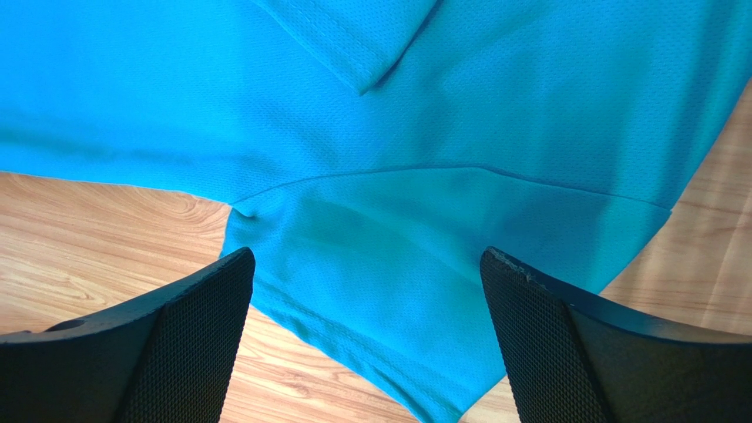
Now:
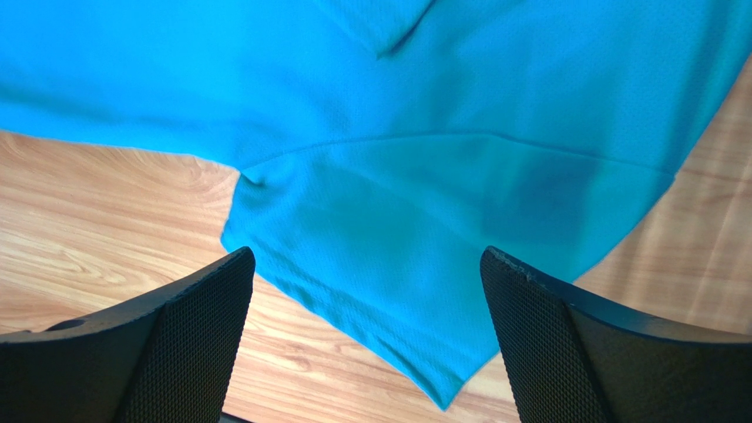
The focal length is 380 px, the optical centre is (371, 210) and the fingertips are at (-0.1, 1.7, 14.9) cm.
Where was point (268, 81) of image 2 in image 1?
[255, 118]
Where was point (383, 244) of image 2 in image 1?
[376, 276]
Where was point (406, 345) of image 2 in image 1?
[403, 375]
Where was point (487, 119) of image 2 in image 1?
[475, 153]
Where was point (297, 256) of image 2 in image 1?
[291, 288]
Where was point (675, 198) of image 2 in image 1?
[674, 230]
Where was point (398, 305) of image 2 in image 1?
[393, 335]
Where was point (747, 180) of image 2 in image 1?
[747, 212]
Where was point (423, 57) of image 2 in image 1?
[407, 92]
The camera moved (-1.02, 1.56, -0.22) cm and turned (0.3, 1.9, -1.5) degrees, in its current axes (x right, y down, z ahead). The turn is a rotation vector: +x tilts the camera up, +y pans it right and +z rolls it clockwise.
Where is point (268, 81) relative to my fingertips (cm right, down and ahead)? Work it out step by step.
Match in image 1: (255, 118)
Lens distortion: small
Corrected for the turn = (255, 118) rotated by (-0.3, -1.9, 1.5) degrees = (244, 116)
Disparity in y = 116 − 81 = 35 px
Pixels from centre = 116 − 210 = -94 px
Depth = (focal length × move down − pixels from centre × move ahead) / disparity = (380 × 1.56 − (-94) × (-0.22)) / 35 = (592.8 − 20.68) / 35 = 572.12 / 35 = 16.3 cm
Right of the camera = (x − centre x) × depth / focal length = (268 − 371) × 16.3 / 380 = -4.4 cm
Down from the camera = (y − centre y) × depth / focal length = (81 − 210) × 16.3 / 380 = -5.5 cm
From the fingertips = (right, down, depth) − fingertips = (-4.4, -5.5, 16.3) − (-0.1, 1.7, 14.9) = (-4.3, -7.2, 1.4) cm
Between the fingers? no
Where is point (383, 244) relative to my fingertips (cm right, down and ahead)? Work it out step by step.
Match in image 1: (376, 276)
Lens distortion: small
Corrected for the turn = (376, 276) rotated by (-0.3, -1.9, 1.5) degrees = (362, 278)
Disparity in y = 278 − 244 = 34 px
Pixels from centre = 278 − 210 = 68 px
Depth = (focal length × move down − pixels from centre × move ahead) / disparity = (380 × 1.56 − 68 × (-0.22)) / 34 = (592.8 − (-14.96)) / 34 = 607.76 / 34 = 17.9 cm
Right of the camera = (x − centre x) × depth / focal length = (383 − 371) × 17.9 / 380 = 0.6 cm
Down from the camera = (y − centre y) × depth / focal length = (244 − 210) × 17.9 / 380 = 1.6 cm
From the fingertips = (right, down, depth) − fingertips = (0.6, 1.6, 17.9) − (-0.1, 1.7, 14.9) = (0.7, -0.1, 3.0) cm
Between the fingers? no
